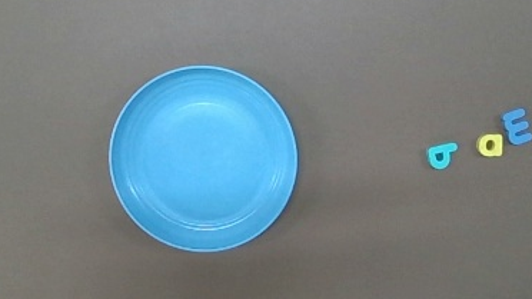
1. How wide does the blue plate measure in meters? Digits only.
0.197
